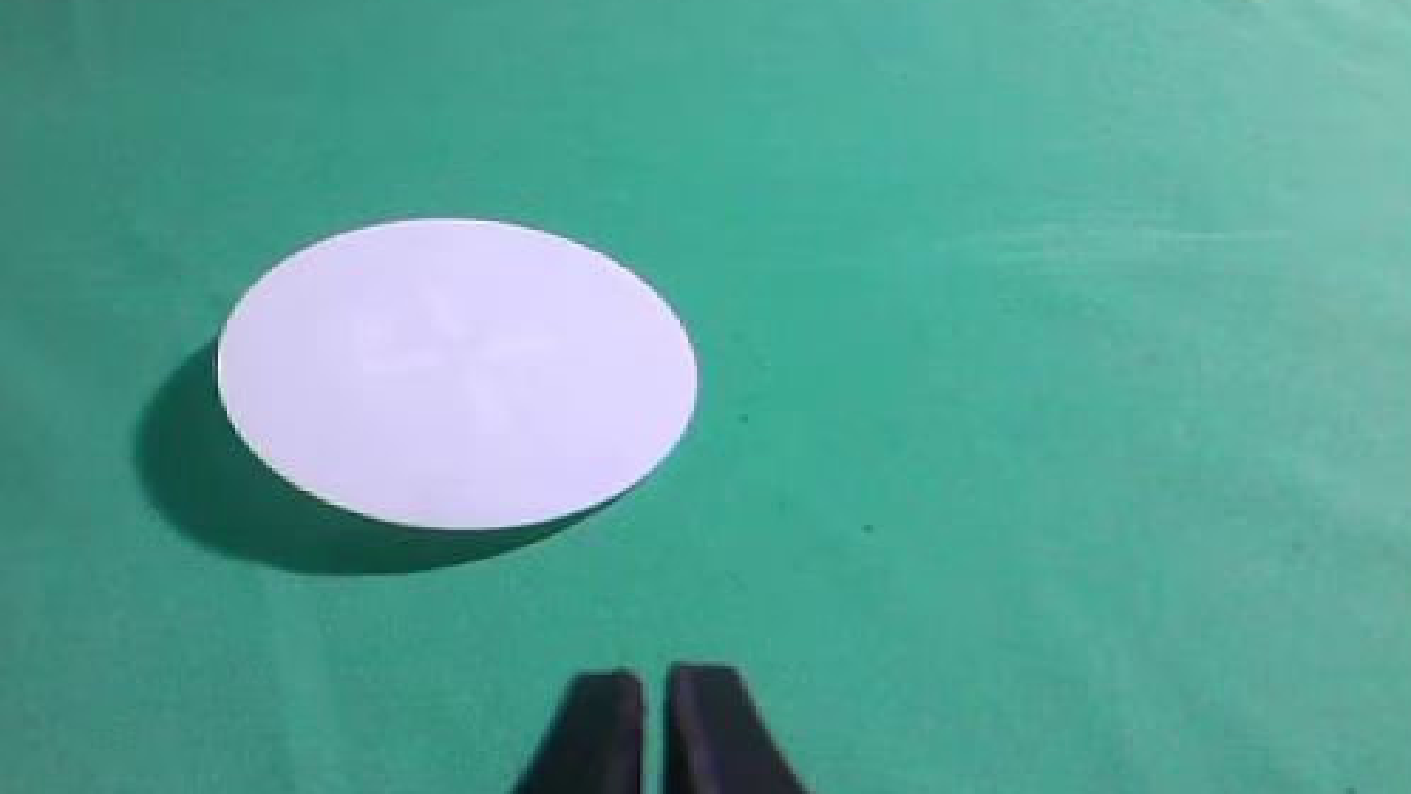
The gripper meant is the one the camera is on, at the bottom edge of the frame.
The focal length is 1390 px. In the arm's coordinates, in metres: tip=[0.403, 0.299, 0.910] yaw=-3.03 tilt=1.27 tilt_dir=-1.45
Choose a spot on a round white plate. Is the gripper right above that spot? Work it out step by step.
Round white plate: pixel (457, 372)
Spot straight below the gripper: below the picture
Error right in the picture ≈ -0.051 m
Error up in the picture ≈ 0.200 m
Picture right, in the arm's axes = (cos(yaw), sin(yaw)) = (cos(-3.03), sin(-3.03)) = (-0.994, -0.111)
Picture up, in the arm's axes = (-sin(yaw), cos(yaw)) = (0.111, -0.994)
Move = error right × picture right + error up × picture up = -0.051 × (-0.994, -0.111) + 0.200 × (0.111, -0.994) = (0.073, -0.193) m
Goal = tip + move = (0.403, 0.299) + (0.073, -0.193) = (0.476, 0.106) m
Distance to move = √(0.073² + (-0.193)²) = 0.206 m
Lined up (within 0.02 m)? 0.206 ≥ 0.02, so no
